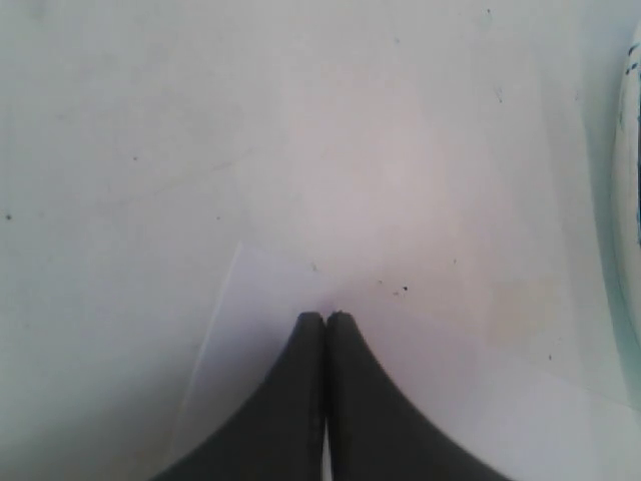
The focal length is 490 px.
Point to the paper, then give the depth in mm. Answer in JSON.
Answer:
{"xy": [251, 332], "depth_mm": 117}

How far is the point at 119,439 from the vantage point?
0.097 m

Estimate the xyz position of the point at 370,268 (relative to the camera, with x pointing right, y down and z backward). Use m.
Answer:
(0.015, 0.014, -0.143)

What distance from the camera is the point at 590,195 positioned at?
0.754 feet

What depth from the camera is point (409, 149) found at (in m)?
0.159

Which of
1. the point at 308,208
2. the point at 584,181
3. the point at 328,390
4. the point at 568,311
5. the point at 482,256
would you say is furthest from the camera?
the point at 584,181

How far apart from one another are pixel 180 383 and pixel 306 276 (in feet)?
0.132

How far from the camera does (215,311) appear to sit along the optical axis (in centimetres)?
11.2

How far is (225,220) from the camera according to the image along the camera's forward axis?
11.7cm

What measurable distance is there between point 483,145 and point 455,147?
0.67 inches

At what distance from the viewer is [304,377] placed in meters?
0.086

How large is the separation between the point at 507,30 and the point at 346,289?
5.38 inches

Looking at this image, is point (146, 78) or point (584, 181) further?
point (584, 181)

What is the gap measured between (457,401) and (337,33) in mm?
120

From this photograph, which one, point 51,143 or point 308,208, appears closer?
point 51,143

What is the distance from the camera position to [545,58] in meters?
0.219

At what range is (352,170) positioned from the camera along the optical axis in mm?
143

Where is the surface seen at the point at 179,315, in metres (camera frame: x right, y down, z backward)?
(-0.030, 0.021, -0.107)
